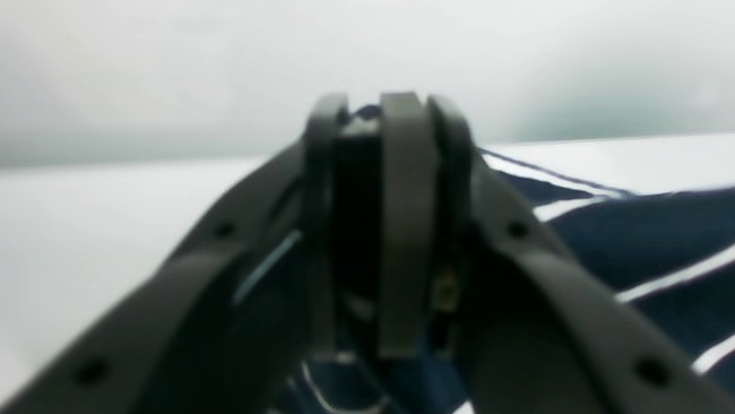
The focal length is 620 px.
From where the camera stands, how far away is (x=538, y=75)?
606 mm

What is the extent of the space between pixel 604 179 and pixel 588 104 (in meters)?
0.109

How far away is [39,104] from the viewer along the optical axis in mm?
499

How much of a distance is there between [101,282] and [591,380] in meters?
0.415

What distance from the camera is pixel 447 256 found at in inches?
3.94

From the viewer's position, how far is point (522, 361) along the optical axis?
80 millimetres

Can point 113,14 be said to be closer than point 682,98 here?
Yes

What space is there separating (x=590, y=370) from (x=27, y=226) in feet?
1.543

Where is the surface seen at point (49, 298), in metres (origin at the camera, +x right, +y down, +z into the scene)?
(-0.208, 0.059, 0.410)

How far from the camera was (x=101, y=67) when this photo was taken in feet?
1.622

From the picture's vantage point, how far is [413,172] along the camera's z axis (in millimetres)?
97

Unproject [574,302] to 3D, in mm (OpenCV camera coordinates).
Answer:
(24, 11, 72)

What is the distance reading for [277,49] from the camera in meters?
0.523

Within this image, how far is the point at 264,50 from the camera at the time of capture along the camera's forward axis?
1.712 ft

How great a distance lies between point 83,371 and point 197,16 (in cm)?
46.9

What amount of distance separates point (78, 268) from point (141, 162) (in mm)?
151

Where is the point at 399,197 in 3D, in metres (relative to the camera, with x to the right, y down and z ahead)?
(0.005, -0.002, 0.096)

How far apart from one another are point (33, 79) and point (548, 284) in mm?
514

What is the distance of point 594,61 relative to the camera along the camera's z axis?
24.02 inches
